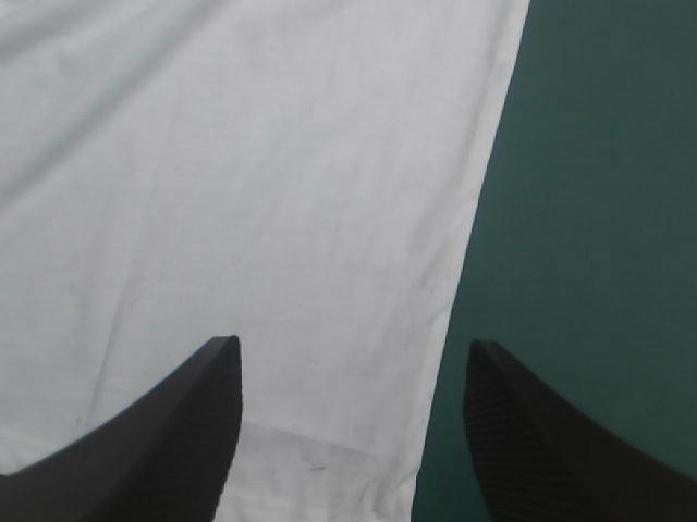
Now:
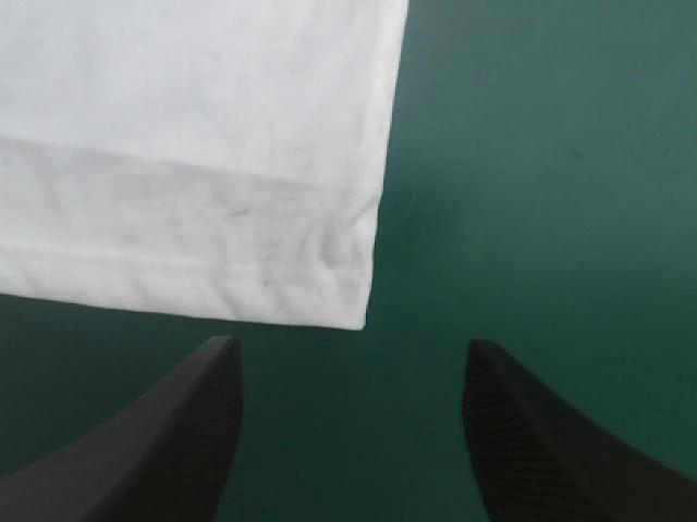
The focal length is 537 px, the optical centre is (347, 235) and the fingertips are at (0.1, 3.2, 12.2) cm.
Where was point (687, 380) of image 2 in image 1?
out of view
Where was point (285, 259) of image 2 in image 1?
[347, 507]
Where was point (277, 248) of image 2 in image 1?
[341, 498]
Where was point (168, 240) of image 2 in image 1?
[265, 484]
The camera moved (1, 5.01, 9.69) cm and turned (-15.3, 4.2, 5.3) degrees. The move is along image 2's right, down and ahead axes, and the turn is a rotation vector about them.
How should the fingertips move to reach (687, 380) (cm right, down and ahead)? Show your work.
Same point in image 1: out of view, so can't triangulate
Depth ≈ 20.7 cm
Right of the camera = (x - centre x) · depth / focal length = (687 - 347) · 20.7 / 537 = 13.1 cm
Down from the camera = (y - centre y) · depth / focal length = (380 - 235) · 20.7 / 537 = 5.6 cm
Offset = (right, down, depth) - fingertips = (13.1, 5.6, 20.7) - (0.1, 3.2, 12.2) = (13.0, 2.4, 8.5) cm
Is that point where the fingertips would close? no
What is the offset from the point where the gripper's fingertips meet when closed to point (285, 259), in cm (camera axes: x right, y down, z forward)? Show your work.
Same point in image 1: (347, 507)
Lens distortion: small
Corrected for the turn = (347, 507) rotated by (15.3, -4.2, -5.3) degrees = (326, 346)
Parallax in y = 346 - 259 = 87 px
Pixels from centre = 346 - 235 = 111 px
Depth = (focal length · move down - pixels from centre · move ahead) / parallax = (537 · 5.01 - 111 · 9.69) / 87 = (2690.37 - 1075.59) / 87 = 1614.78 / 87 = 18.6 cm
Right of the camera = (x - centre x) · depth / focal length = (285 - 347) · 18.6 / 537 = -2.1 cm
Down from the camera = (y - centre y) · depth / focal length = (259 - 235) · 18.6 / 537 = 0.8 cm
Offset = (right, down, depth) - fingertips = (-2.1, 0.8, 18.6) - (0.1, 3.2, 12.2) = (-2.2, -2.4, 6.4) cm
Is that point where the fingertips would close? no
